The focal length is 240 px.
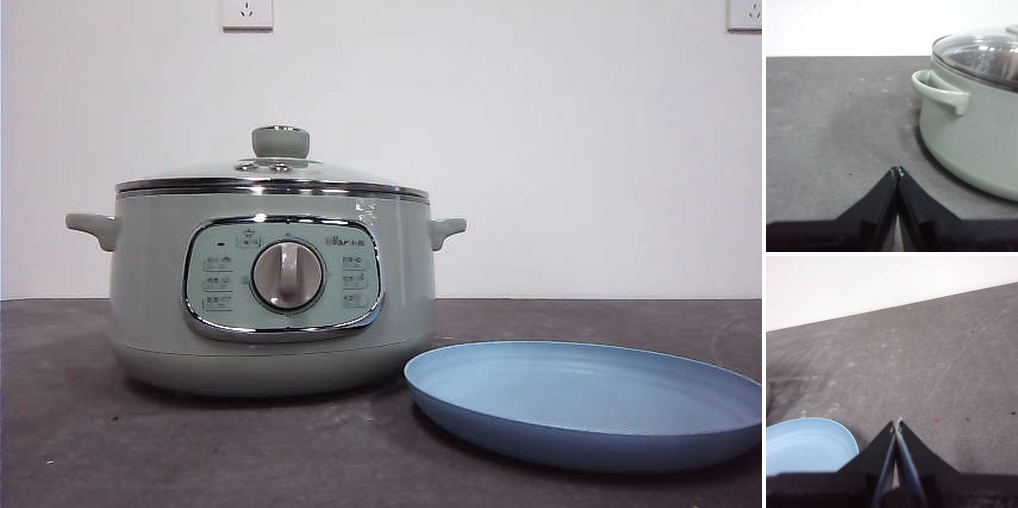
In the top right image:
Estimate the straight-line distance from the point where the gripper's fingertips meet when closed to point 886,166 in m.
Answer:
0.187

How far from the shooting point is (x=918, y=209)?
0.281 feet

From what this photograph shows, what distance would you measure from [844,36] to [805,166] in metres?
0.532

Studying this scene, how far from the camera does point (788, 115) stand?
0.421 meters

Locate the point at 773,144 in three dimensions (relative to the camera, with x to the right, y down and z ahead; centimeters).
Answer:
(-17.0, 2.7, 34.7)

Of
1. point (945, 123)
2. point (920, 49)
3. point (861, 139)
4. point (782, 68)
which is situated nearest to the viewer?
point (945, 123)

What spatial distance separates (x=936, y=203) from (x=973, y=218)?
0.623ft

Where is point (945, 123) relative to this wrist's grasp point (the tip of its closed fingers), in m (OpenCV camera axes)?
(0.057, -0.030, 0.132)

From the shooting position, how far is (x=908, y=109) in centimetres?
45.7

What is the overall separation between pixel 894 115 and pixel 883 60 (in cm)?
34.0

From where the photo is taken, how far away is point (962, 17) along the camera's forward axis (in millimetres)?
748

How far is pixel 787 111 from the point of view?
433mm

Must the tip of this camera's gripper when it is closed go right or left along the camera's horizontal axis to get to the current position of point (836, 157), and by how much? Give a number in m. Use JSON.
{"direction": "left", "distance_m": 0.079}

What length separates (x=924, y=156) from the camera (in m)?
0.337

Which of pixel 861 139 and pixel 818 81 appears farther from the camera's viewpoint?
pixel 818 81

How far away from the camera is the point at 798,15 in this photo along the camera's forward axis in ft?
2.218

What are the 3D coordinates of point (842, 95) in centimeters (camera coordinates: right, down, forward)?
(-10.3, -6.3, 50.0)

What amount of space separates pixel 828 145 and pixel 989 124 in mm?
227

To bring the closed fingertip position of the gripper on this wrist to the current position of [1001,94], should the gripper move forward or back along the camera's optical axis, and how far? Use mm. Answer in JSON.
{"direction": "forward", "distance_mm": 75}

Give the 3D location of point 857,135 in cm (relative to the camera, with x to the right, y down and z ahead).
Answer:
(-5.5, 1.5, 37.5)

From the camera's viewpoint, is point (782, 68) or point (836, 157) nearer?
point (836, 157)

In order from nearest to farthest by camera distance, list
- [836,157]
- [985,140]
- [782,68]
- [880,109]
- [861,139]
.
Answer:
[985,140] → [836,157] → [861,139] → [880,109] → [782,68]

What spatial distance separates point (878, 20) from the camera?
0.721m

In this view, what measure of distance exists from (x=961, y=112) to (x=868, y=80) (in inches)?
14.84

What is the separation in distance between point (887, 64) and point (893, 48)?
121 millimetres

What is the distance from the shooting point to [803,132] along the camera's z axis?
374 millimetres
